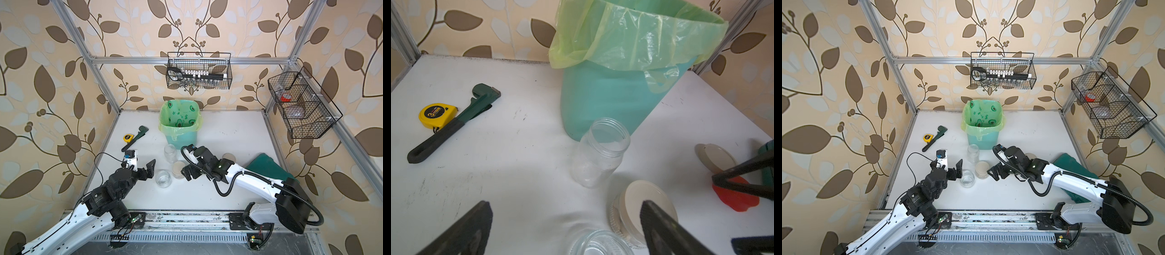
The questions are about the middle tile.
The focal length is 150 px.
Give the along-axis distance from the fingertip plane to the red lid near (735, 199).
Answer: ~14.6 centimeters
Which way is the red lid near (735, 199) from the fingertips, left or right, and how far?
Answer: right 34.5 centimeters
